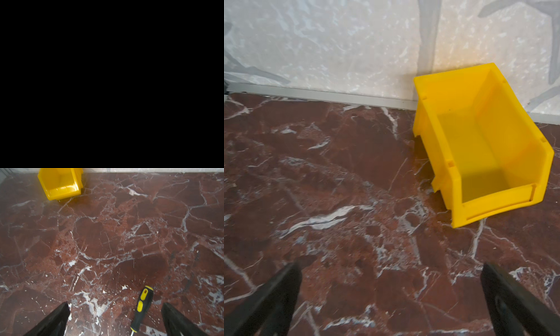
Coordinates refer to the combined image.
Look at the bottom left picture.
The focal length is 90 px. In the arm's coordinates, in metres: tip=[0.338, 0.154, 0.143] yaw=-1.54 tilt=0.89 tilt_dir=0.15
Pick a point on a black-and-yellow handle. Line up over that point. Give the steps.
Black-and-yellow handle: pixel (143, 303)
Spot straight below the gripper: (122, 301)
Offset right in the picture ~ 0.043 m
Offset up in the picture ~ -0.003 m
Picture right, in the arm's axes = (cos(yaw), sin(yaw)) = (cos(-1.54), sin(-1.54)) = (0.031, -1.000)
Picture up, in the arm's axes = (-sin(yaw), cos(yaw)) = (1.000, 0.031)
Move = offset right * picture right + offset up * picture up = 0.043 * (0.031, -1.000) + (-0.003) * (1.000, 0.031) = (-0.002, -0.043) m
New position = tip + move = (0.338, 0.154) + (-0.002, -0.043) = (0.336, 0.111) m
Length of the move = sqrt((-0.002)**2 + (-0.043)**2) = 0.043 m
Already lined up (within 0.02 m)? 0.043 >= 0.02, so no
